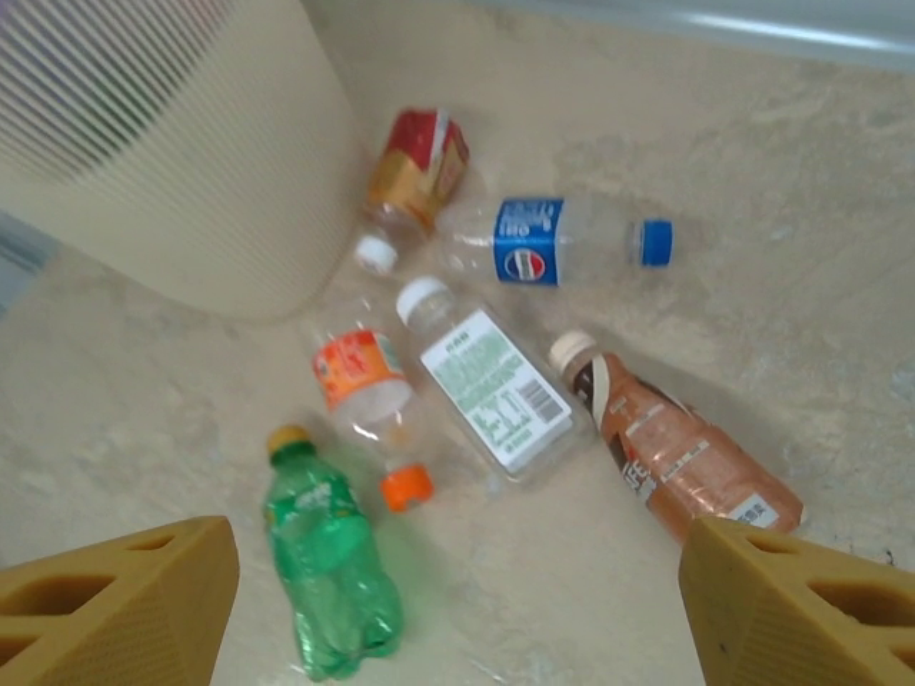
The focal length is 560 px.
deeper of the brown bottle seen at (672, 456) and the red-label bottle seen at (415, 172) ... The red-label bottle.
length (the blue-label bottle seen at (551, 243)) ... 6 inches.
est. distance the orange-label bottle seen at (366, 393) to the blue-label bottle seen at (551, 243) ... 6 inches.
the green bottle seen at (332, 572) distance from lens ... 13 inches.
